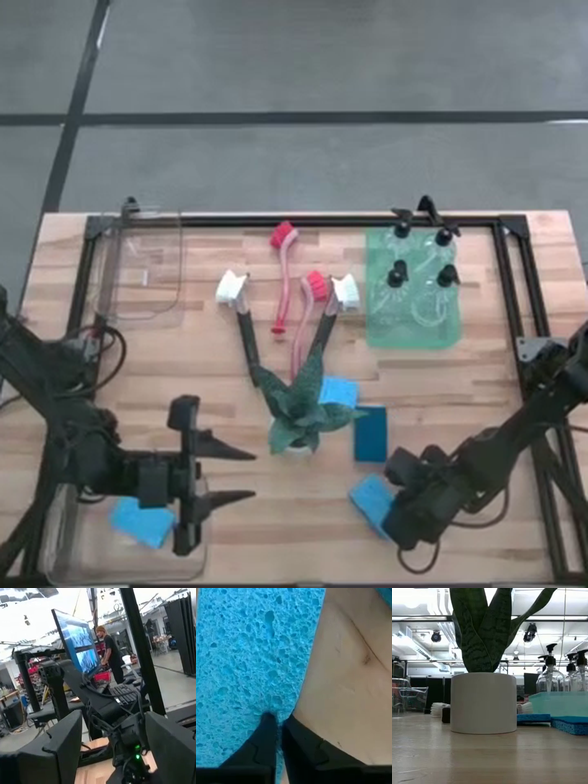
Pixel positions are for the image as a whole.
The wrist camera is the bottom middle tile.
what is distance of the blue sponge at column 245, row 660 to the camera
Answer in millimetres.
Approximately 100 mm.
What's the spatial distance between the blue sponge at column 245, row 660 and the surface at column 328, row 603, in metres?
It comes to 0.05 m.
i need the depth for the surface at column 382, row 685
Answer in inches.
Looks like 4 in.
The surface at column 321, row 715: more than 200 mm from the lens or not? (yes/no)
No
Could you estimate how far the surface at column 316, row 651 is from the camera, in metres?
It's about 0.11 m away.
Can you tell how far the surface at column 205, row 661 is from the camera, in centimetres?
Roughly 10 cm.
